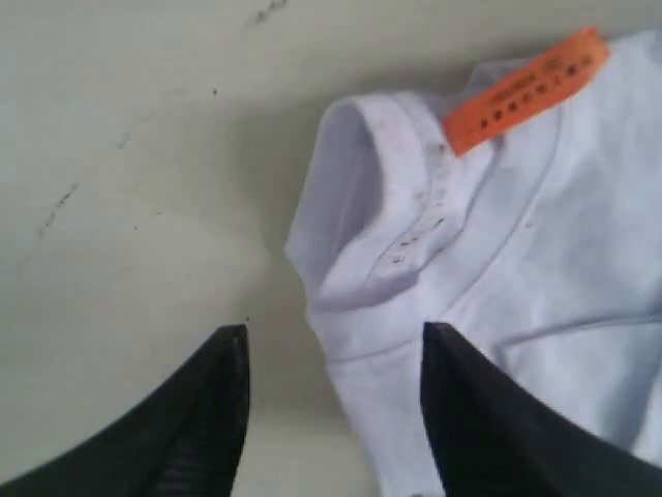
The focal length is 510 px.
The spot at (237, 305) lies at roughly 0.212 meters from the camera.
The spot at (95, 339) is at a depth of 0.219 meters.
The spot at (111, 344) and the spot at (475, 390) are 0.179 meters apart.
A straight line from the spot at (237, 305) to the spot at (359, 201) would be 0.074 meters long.
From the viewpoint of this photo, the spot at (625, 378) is 0.196 meters away.
